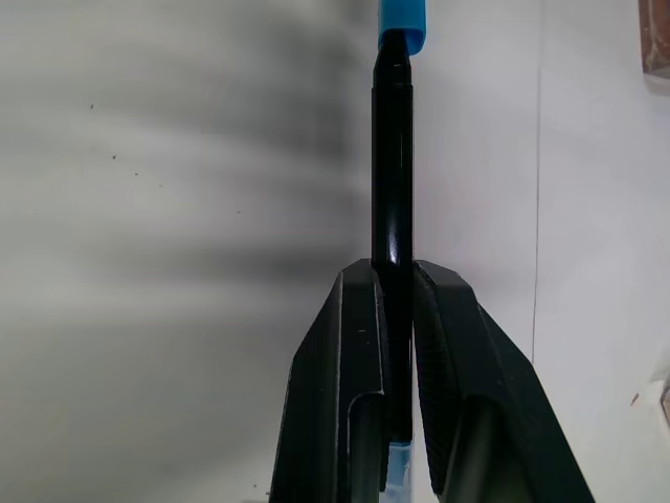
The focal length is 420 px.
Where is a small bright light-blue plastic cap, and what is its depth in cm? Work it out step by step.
Location: (399, 15)
Edge pixels: (379, 27), (425, 27)
Span in the image = 425 - 379 = 46 px
True span ≈ 1.1 cm
Depth = focal length * true span / span in the image = 420 * 1.1 / 46 = 10.0 cm
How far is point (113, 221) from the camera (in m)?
0.118
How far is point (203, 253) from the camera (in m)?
0.132
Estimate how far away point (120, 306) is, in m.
0.118
